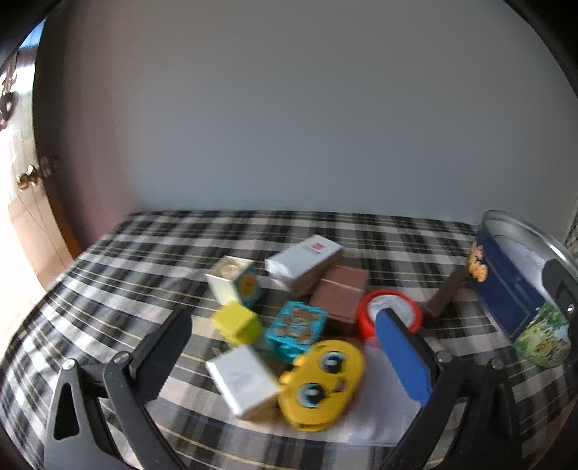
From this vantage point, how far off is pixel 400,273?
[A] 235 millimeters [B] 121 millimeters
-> [A]
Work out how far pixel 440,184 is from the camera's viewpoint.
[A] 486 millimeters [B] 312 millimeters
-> [B]
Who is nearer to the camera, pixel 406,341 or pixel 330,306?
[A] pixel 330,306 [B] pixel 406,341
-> [B]
